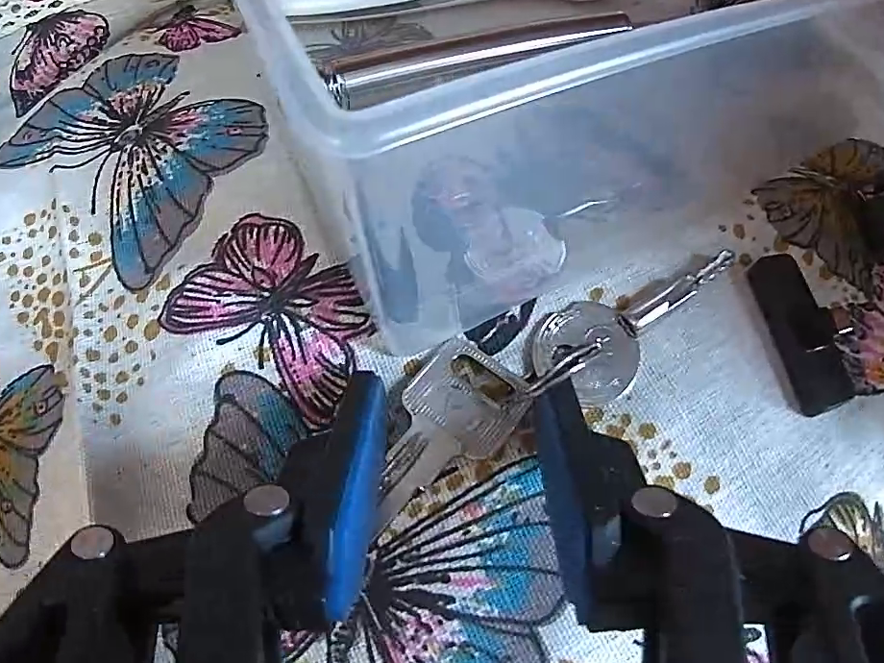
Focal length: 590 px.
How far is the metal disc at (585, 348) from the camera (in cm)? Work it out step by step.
True span ≈ 2.5 cm
Edge pixels: (541, 321), (633, 378)
Span in pixels = √((633 - 541)² + (378 - 321)²) = 108 px
Depth = focal length × true span / span in pixels = 590 × 2.5 / 108 = 13.7 cm
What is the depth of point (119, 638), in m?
0.05
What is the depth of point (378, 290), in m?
0.10
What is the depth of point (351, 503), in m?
0.08
